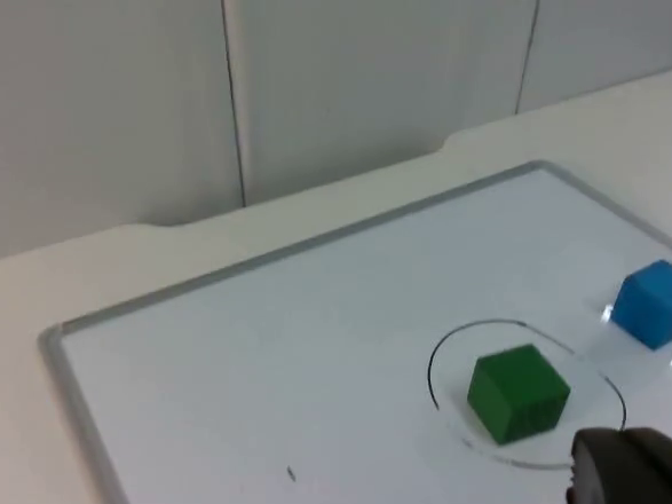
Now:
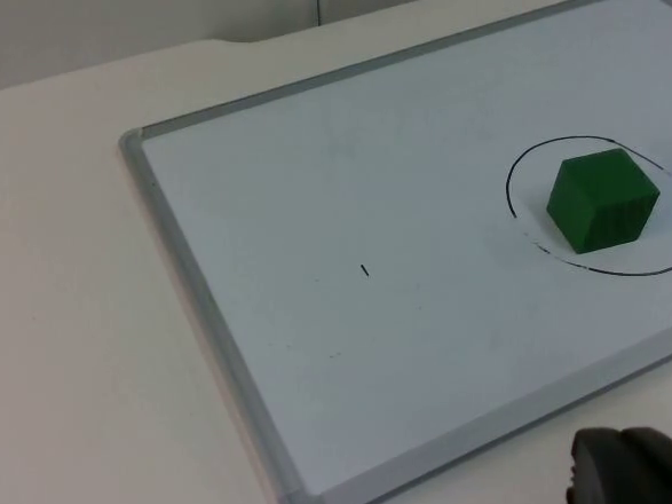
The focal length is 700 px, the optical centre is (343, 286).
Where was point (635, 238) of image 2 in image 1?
[553, 427]
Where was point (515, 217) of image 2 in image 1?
[438, 408]
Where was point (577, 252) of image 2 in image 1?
[499, 444]
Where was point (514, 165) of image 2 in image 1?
[434, 353]
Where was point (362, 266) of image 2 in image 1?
[288, 469]
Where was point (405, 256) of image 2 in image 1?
[332, 455]
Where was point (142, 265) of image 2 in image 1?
[58, 480]
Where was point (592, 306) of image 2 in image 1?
out of view
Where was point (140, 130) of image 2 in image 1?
[60, 325]
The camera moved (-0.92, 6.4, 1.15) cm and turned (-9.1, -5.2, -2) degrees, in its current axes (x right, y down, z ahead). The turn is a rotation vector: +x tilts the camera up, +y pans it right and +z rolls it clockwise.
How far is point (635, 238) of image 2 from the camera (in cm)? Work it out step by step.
Match in image 1: (553, 427)
Lens distortion: small
Corrected for the turn = (553, 427) rotated by (9.1, 5.2, 2) degrees = (616, 325)
Disparity in y = 325 - 238 = 87 px
Pixels from centre = 325 - 286 = 39 px
Depth = (focal length * move down - pixels from centre * move ahead) / disparity = (700 * 6.4 - 39 * 1.15) / 87 = (4480 - 44.85) / 87 = 4435.15 / 87 = 51.0 cm
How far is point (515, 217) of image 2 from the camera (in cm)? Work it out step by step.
Match in image 1: (438, 408)
Lens distortion: small
Corrected for the turn = (438, 408) rotated by (9.1, 5.2, 2) degrees = (499, 301)
Disparity in y = 301 - 217 = 84 px
Pixels from centre = 301 - 286 = 15 px
Depth = (focal length * move down - pixels from centre * move ahead) / disparity = (700 * 6.4 - 15 * 1.15) / 84 = (4480 - 17.25) / 84 = 4462.75 / 84 = 53.1 cm
